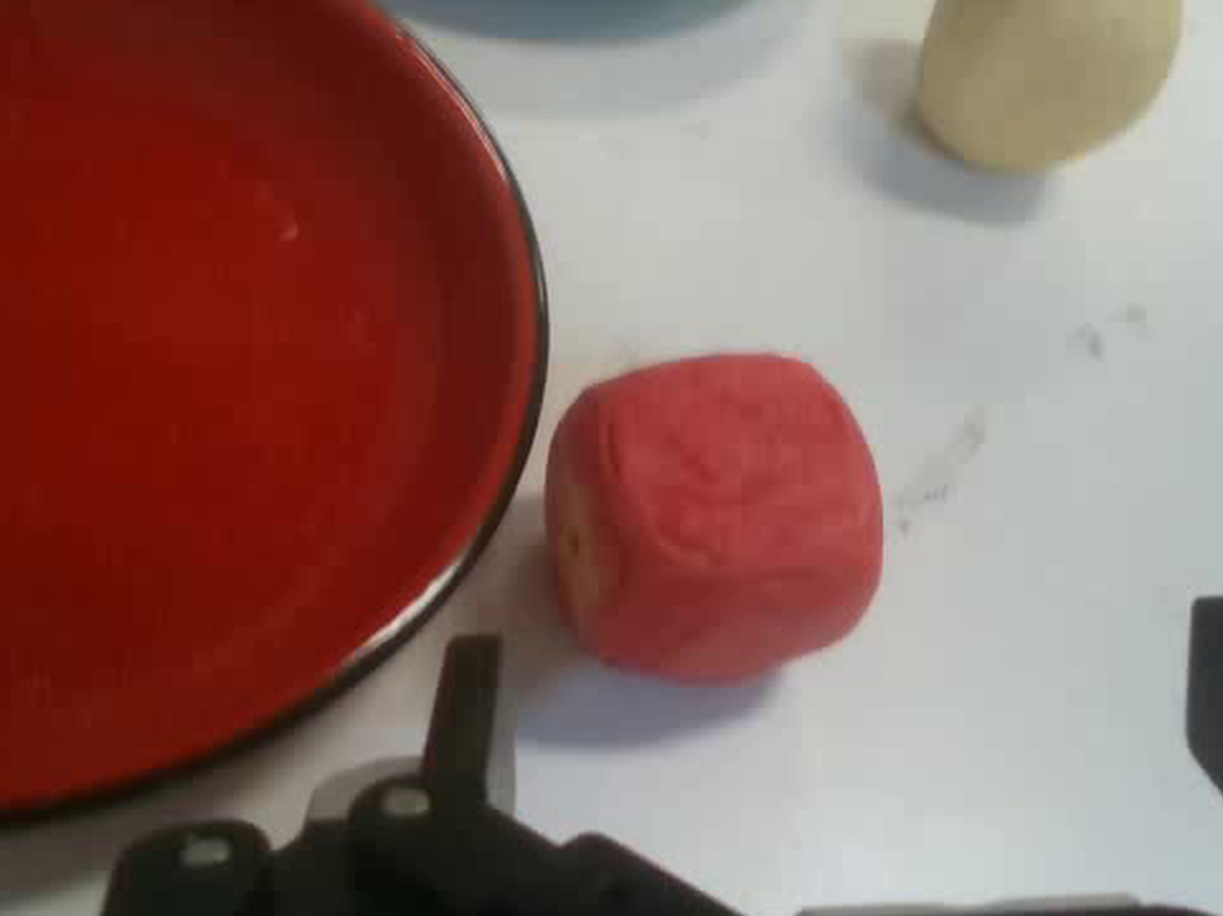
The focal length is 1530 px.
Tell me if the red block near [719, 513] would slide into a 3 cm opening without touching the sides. no
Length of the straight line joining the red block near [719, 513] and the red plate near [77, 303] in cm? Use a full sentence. The actual distance between the red block near [719, 513] and the red plate near [77, 303] is close to 15.8 cm.
